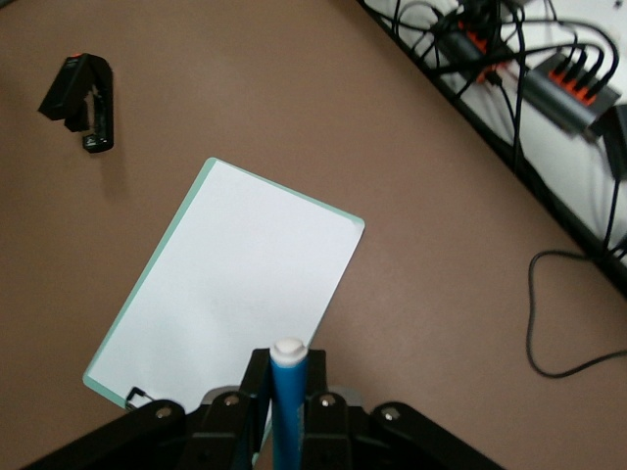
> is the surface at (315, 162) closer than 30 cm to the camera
No
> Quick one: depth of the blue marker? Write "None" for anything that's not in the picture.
14.6 cm
